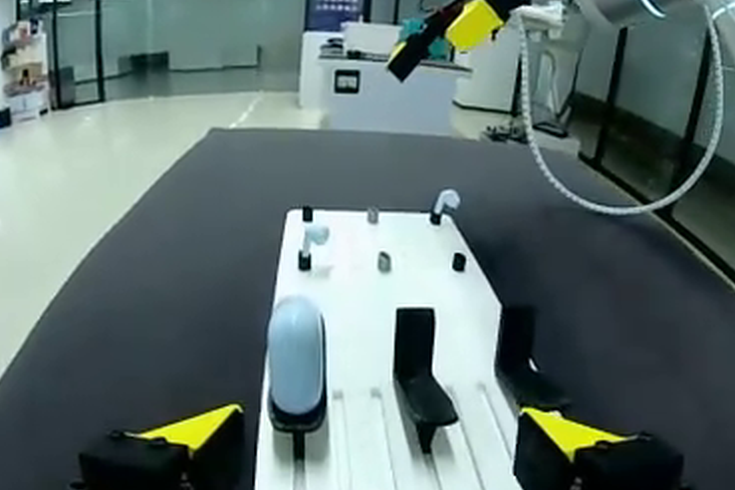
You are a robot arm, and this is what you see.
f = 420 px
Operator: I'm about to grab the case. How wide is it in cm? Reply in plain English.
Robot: Maybe 2.4 cm.
